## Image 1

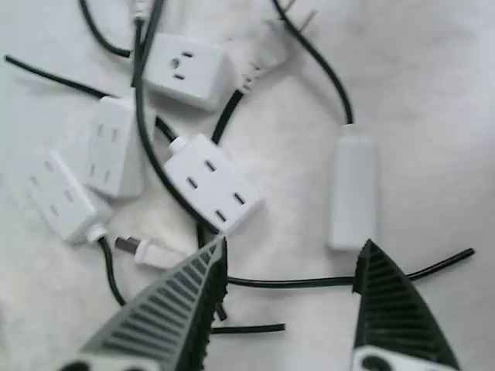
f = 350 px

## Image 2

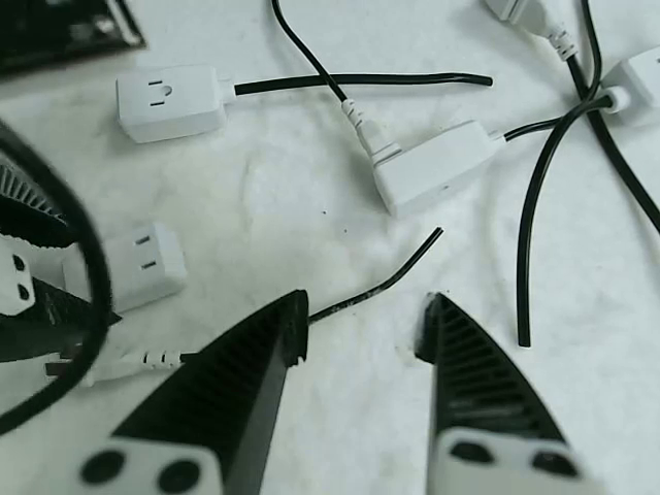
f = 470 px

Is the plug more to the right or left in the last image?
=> Left
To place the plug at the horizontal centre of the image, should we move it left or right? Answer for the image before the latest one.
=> Right
